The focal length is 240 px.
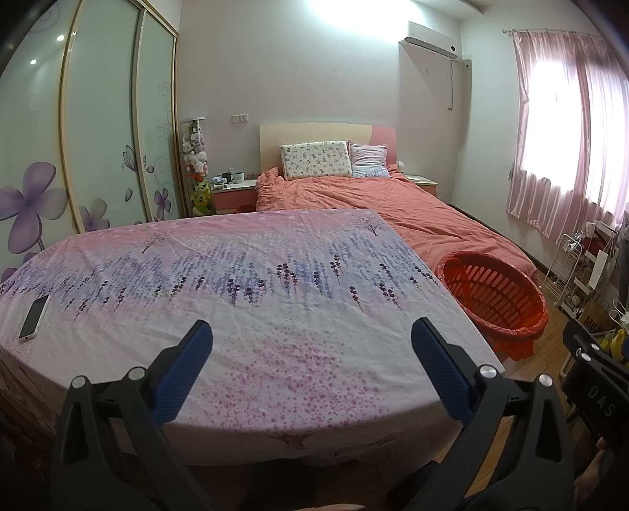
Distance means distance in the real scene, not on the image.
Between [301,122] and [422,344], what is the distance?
2386 mm

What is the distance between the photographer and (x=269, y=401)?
20.2 centimetres

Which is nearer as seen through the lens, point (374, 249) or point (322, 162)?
point (374, 249)

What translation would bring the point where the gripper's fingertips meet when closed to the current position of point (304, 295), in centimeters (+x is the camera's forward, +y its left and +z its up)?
(21.7, 1.3, -2.1)

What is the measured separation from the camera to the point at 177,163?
1.974 meters

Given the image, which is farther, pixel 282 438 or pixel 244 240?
pixel 244 240

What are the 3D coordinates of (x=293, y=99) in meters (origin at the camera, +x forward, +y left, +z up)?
(1.989, 0.193, 1.532)

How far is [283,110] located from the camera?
2.031 metres

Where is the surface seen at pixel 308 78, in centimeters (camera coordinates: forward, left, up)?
(190.5, 4.4, 174.7)

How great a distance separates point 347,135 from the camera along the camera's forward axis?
7.180 feet

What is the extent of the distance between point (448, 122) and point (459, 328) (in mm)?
3084

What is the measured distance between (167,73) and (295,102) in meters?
1.316

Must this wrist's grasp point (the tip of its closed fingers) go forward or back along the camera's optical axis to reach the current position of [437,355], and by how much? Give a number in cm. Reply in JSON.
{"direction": "back", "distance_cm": 4.6}

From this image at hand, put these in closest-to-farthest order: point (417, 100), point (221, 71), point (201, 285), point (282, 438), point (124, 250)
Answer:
point (282, 438), point (201, 285), point (124, 250), point (221, 71), point (417, 100)

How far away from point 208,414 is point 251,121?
2.403 metres

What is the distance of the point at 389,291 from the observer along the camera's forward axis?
353mm

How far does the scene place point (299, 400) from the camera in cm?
20.3

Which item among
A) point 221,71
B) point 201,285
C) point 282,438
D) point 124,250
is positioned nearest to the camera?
point 282,438

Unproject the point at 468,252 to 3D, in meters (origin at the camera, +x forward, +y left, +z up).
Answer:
(0.476, -0.358, 0.010)

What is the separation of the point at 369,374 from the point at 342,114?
8.170ft

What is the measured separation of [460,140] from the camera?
2460 mm

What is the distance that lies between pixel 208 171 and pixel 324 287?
2272 millimetres

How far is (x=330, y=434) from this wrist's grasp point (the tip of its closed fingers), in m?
0.144

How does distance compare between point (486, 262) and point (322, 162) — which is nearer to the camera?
point (486, 262)

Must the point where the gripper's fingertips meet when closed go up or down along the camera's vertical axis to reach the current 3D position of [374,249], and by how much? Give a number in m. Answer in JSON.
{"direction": "up", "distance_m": 0.050}

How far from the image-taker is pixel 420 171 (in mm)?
2594

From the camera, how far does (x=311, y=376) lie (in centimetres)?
22.9
